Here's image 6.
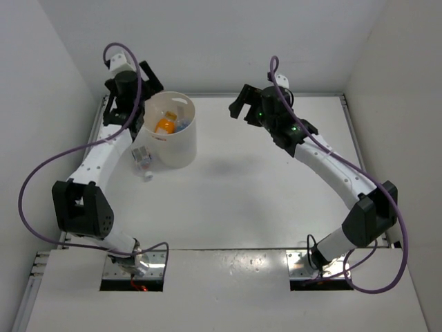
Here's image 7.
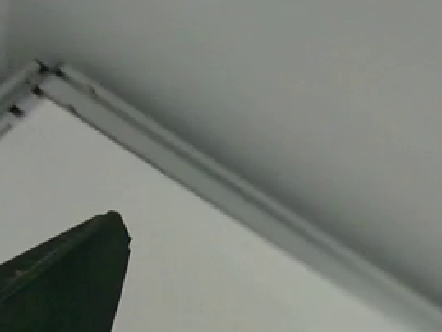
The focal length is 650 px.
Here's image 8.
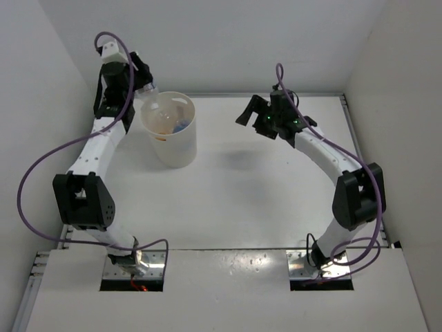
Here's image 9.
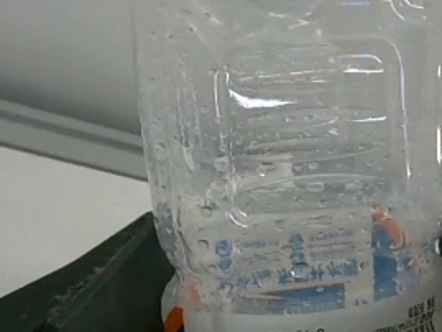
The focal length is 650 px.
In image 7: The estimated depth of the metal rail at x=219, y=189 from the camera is 62.2 centimetres.
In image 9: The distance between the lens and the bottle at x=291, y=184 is 16.8 centimetres.
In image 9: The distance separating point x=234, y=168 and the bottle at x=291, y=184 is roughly 1.6 centimetres.
